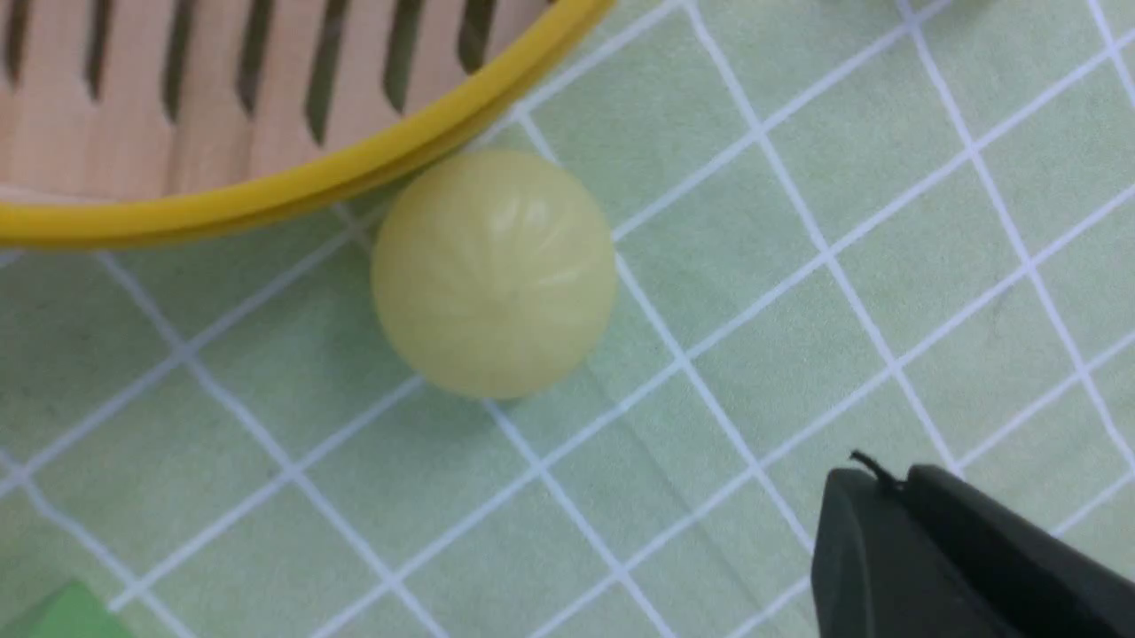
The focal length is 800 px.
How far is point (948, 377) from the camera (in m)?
0.232
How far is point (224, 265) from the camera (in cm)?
18.9
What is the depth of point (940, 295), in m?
0.226
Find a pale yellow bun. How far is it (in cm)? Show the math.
Location: (493, 273)
Endpoints: (415, 179), (573, 368)
Size in the image = sqrt((573 - 415)**2 + (368 - 179)**2) = 246 px
Real size ~ 5.3 cm
Depth = focal length * real size / size in the image = 800 * 5.3 / 246 = 17.2 cm
